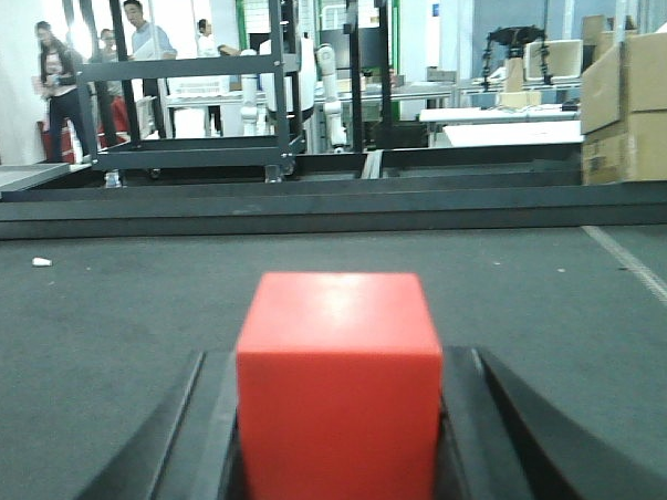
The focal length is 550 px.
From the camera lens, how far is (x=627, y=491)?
67 mm

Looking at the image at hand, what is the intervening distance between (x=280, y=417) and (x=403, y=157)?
190.0 centimetres

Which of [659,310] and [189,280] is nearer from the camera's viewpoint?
[659,310]

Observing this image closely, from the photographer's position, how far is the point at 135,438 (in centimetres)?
8.6

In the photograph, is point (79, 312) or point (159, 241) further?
point (159, 241)

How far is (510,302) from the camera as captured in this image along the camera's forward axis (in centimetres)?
75.2

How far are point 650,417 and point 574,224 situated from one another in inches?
22.32

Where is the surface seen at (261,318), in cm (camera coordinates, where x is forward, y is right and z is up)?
(9.0, -1.2, -1.1)

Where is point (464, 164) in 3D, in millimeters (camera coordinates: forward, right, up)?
(1969, 470, 310)

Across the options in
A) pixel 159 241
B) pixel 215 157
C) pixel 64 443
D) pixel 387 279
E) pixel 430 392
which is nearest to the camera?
pixel 430 392

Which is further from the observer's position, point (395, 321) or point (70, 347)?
point (70, 347)

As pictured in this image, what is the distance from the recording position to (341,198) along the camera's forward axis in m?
1.050

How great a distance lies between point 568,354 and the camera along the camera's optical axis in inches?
24.60

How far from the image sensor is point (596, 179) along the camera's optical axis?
1129mm

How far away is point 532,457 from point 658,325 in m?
0.699

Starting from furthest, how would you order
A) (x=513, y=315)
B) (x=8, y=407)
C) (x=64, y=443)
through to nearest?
(x=513, y=315) → (x=8, y=407) → (x=64, y=443)

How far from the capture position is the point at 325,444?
0.294 ft

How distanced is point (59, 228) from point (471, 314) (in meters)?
0.854

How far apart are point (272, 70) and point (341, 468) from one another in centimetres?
174.6

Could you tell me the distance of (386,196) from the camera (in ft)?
3.413

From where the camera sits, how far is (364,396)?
8.6 cm

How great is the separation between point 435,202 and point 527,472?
0.979m

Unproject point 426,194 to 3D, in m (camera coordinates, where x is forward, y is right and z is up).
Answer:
(1.031, 0.175, 0.106)
